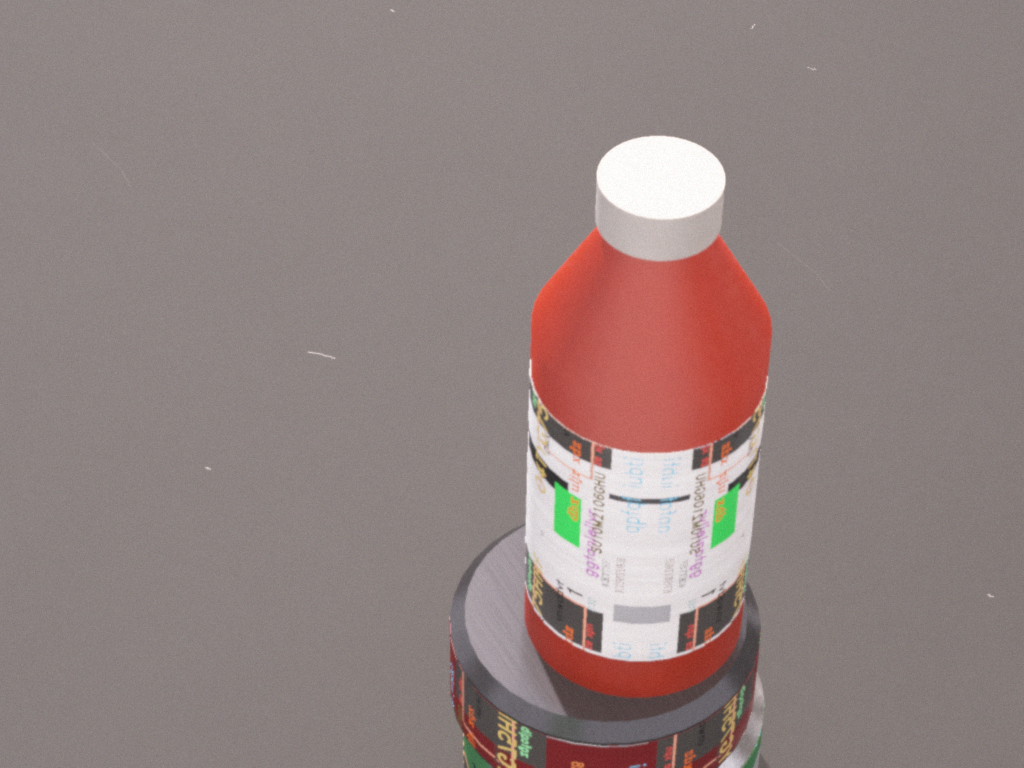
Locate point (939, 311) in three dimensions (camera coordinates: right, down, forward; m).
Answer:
(0.145, -0.025, 0.963)

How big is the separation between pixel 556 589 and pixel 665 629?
3.0 centimetres

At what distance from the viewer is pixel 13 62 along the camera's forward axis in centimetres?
105.5

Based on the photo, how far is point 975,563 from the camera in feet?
2.887

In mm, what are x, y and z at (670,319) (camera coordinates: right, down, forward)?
(37, -15, 669)

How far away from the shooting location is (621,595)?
722mm

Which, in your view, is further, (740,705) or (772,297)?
(772,297)

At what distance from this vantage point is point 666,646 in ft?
2.414

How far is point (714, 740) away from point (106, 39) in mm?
432

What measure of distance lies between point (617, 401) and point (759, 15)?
0.437 meters

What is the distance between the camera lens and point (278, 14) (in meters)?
1.079

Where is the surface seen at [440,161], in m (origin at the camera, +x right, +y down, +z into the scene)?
(-0.026, -0.080, 1.017)

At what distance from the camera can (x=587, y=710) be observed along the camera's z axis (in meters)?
0.746

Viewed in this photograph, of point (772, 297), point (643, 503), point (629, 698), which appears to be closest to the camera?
point (643, 503)

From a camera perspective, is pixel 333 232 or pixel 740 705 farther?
pixel 333 232

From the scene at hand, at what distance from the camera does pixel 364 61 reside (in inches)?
41.66

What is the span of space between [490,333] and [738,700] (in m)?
0.228

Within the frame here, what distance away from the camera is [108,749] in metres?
0.823

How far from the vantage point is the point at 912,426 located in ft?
3.028

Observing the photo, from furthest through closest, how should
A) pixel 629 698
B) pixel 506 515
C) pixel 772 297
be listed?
pixel 772 297, pixel 506 515, pixel 629 698

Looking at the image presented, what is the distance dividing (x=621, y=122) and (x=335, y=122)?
0.104m

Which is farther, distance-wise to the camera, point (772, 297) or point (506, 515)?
point (772, 297)

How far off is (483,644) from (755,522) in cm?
15.7
